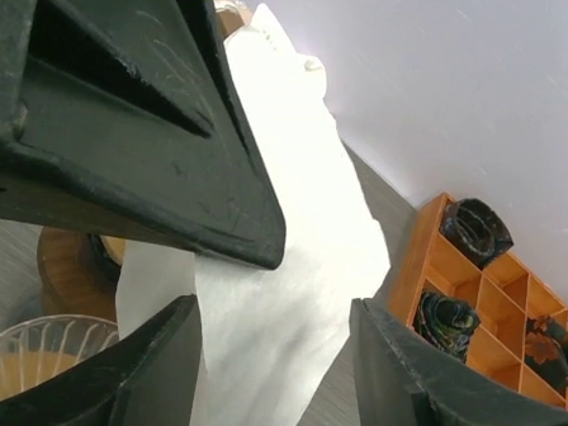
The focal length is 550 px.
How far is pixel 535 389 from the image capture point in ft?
2.169

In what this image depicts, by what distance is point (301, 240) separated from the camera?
15.1 cm

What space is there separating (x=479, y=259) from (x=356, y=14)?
34.1cm

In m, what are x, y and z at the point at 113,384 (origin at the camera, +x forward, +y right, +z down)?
(0.084, -0.027, 0.027)

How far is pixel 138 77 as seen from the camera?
0.311ft

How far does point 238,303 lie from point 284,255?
18 millimetres

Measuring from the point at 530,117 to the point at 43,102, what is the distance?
0.689 m

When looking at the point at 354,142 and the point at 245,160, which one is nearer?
the point at 245,160

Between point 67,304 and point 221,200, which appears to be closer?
point 221,200

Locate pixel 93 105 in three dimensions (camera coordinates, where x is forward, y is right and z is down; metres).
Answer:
(0.090, -0.031, -0.017)

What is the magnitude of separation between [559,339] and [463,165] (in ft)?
0.838

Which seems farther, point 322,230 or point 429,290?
point 429,290

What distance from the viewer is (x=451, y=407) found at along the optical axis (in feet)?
0.237

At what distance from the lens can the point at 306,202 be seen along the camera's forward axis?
0.508 ft

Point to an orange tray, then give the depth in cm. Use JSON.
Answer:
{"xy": [495, 293], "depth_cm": 70.8}

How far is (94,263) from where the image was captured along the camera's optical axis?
11.33 inches

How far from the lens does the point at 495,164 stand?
0.725 m

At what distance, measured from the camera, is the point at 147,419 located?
8.9 cm
